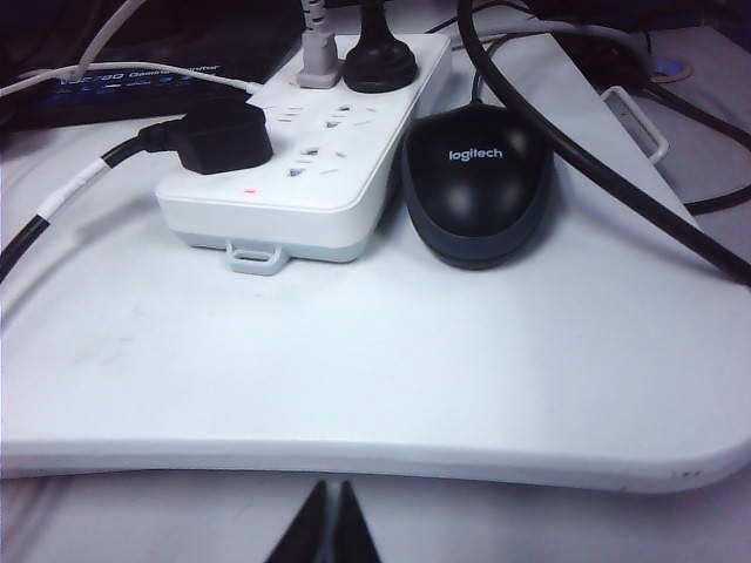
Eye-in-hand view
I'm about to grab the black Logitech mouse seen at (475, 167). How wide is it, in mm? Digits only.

59

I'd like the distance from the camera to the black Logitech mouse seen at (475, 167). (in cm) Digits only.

20.1

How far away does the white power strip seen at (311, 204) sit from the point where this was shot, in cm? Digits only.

20.3

